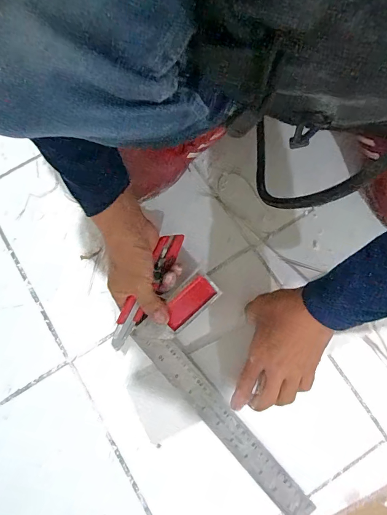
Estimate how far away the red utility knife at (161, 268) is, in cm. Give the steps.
Edge pixels: (175, 234), (113, 349)
True span parallel to the image plane: about 16.6 cm
Span in pixels = sqrt((175 - 113)^2 + (349 - 234)^2) = 131 px
Focal length: about 360 px
Depth = focal length * true span / span in pixels = 360 * 16.6 / 131 = 45.6 cm
